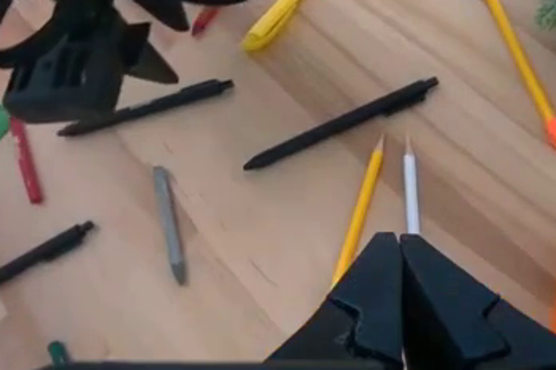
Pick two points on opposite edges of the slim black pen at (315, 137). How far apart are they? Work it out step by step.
Actual size ≈ 14.3 cm
Opposite edges: (246, 169), (437, 83)
Size in pixels = √((437 - 246)² + (169 - 83)²) = 209 px
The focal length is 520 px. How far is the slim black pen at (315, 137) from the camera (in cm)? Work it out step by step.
Distance = focal length · actual size / size in pixels = 520 · 14.3 / 209 = 35.6 cm
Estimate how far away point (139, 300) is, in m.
0.343
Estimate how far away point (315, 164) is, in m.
0.352
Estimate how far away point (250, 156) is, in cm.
36.4
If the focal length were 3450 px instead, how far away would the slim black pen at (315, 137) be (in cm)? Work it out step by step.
Distance = focal length · actual size / size in pixels = 3450 · 14.3 / 209 = 236.1 cm
